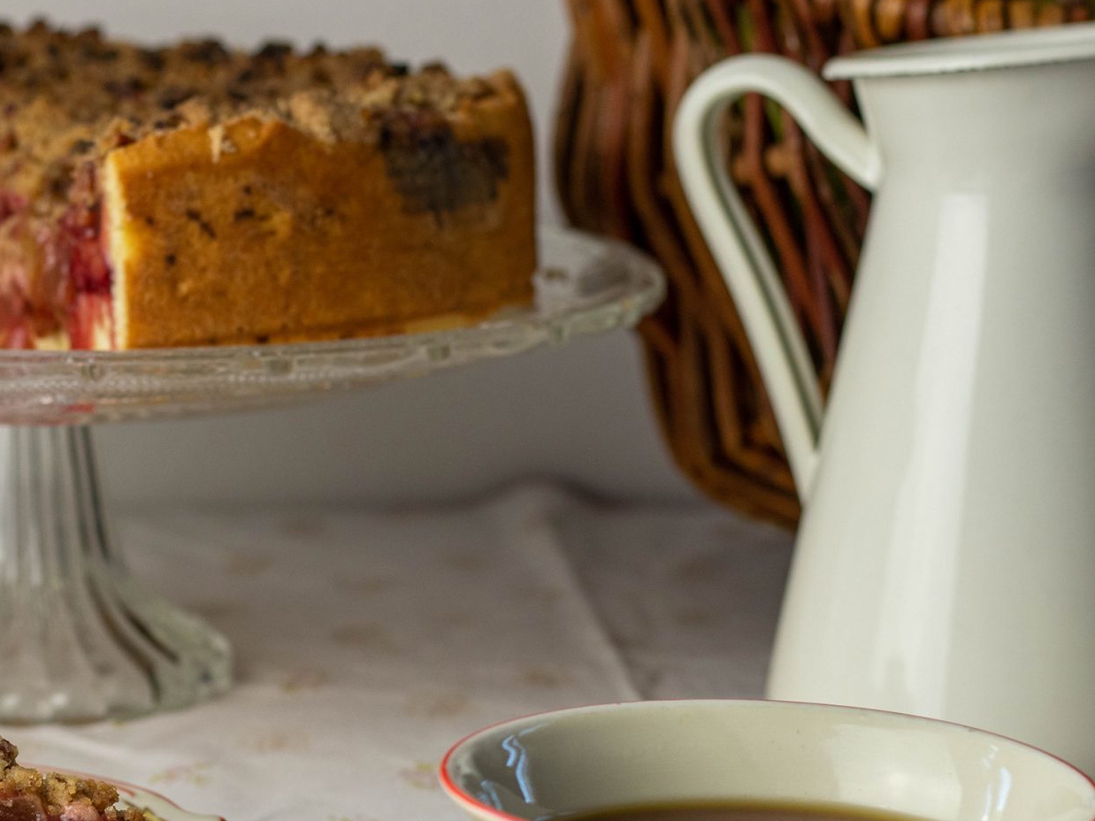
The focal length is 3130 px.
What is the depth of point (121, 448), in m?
0.95
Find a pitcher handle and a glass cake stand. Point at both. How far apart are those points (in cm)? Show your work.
Pitcher handle: pixel (742, 233), depth ≈ 70.5 cm
Glass cake stand: pixel (19, 464), depth ≈ 77.1 cm
Difference in the image plane ≈ 17.3 cm
Depth difference = 77.1 - 70.5 = 6.6 cm
Straight-line distance = sqrt(difference in the image plane^2 + depth difference^2) = sqrt(17.3^2 + 6.6^2) = 18.5 cm
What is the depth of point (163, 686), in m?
0.75
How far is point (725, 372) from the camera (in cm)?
80.8
